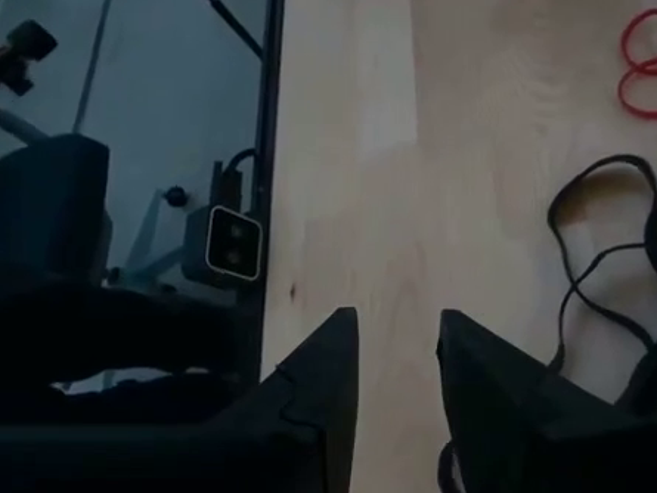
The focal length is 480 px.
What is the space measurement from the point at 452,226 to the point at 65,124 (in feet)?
8.29

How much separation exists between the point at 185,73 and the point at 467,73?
174.4 cm

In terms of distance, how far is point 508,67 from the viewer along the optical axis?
271 millimetres

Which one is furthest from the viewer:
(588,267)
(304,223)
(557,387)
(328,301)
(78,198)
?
(78,198)

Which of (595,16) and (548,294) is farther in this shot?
(595,16)

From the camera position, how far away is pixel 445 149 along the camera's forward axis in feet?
0.92

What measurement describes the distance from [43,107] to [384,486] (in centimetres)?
294.5

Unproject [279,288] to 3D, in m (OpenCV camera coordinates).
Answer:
(-0.032, 0.028, 0.320)

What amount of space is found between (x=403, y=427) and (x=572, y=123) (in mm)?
178

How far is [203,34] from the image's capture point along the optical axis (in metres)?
1.84

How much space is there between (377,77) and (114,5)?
8.695ft

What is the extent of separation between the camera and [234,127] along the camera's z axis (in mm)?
1532

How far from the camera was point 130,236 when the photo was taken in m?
1.64

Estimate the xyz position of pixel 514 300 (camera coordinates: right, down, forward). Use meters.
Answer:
(0.091, 0.026, 0.230)

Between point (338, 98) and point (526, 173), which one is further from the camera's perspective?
point (338, 98)

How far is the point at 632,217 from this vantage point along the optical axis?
0.21 metres

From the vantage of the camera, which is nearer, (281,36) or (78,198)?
(281,36)

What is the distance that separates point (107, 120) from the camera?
6.854ft

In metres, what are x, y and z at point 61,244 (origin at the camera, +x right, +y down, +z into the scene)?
(-0.548, -0.004, 1.000)

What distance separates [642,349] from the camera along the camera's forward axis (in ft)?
0.62

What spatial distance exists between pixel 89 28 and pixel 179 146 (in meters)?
1.40

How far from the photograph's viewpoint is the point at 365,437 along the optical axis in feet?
0.83

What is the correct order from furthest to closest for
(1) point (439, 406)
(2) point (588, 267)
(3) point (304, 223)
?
(3) point (304, 223)
(1) point (439, 406)
(2) point (588, 267)
